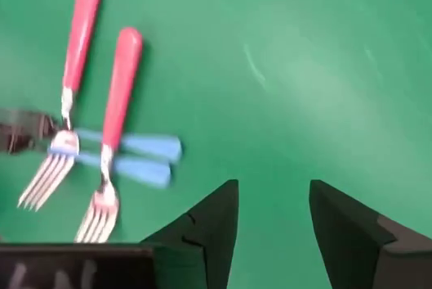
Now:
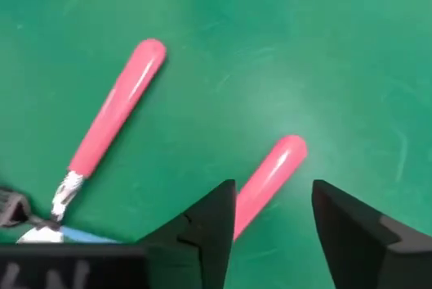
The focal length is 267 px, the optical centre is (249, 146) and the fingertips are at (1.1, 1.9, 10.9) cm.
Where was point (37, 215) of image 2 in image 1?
[57, 125]
